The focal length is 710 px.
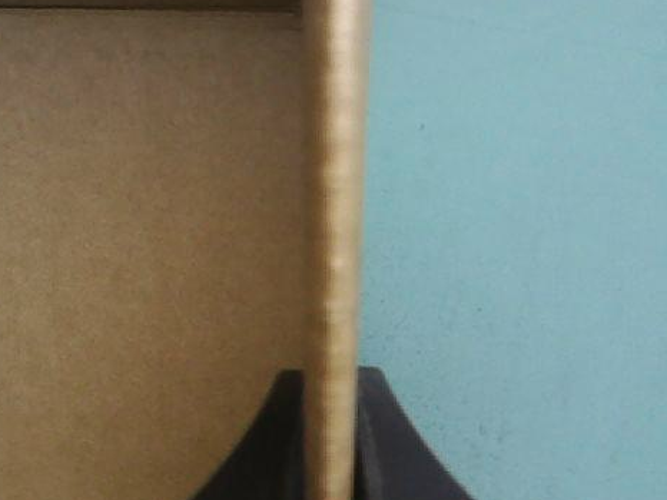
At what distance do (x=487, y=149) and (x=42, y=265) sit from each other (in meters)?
0.334

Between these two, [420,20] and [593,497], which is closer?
[593,497]

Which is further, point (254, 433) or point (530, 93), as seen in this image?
point (530, 93)

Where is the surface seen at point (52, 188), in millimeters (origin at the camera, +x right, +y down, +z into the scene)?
(-69, -15, 173)

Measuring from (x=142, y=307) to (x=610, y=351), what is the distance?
12.46 inches

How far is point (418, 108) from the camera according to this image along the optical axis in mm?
465

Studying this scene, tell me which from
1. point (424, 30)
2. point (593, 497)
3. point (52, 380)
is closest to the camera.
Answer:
point (52, 380)

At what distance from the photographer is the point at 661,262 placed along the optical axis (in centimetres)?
42.7

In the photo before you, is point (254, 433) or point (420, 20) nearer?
point (254, 433)

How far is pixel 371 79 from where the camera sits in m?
0.472

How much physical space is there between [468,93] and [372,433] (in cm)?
40.2

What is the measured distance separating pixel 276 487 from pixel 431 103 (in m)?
0.409

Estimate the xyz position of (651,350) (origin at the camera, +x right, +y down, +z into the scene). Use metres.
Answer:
(0.182, 0.057, 0.411)

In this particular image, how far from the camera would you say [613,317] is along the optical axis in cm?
41.8

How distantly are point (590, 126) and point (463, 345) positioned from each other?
0.167m

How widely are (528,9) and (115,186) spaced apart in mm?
396

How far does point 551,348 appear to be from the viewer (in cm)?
41.3

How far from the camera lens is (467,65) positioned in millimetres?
475

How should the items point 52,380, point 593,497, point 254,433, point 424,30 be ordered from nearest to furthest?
1. point 254,433
2. point 52,380
3. point 593,497
4. point 424,30

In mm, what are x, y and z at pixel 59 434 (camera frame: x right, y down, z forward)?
(-70, 47, 182)

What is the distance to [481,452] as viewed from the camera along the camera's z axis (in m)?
0.396

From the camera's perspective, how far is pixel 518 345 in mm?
414

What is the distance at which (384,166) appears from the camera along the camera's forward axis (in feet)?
1.483
